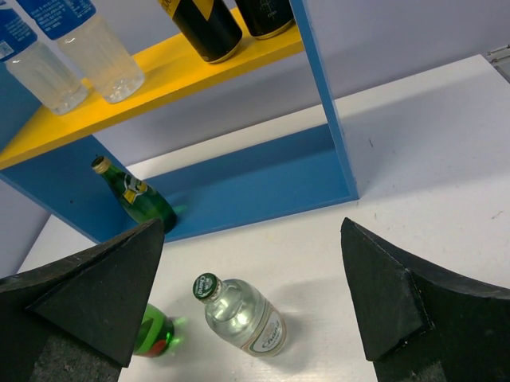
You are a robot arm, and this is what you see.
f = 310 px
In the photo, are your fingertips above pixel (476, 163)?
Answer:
no
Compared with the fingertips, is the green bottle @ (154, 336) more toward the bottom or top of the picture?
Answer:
bottom
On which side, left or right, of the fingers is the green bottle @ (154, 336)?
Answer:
left
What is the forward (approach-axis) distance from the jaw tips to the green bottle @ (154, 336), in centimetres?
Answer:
3.9 cm
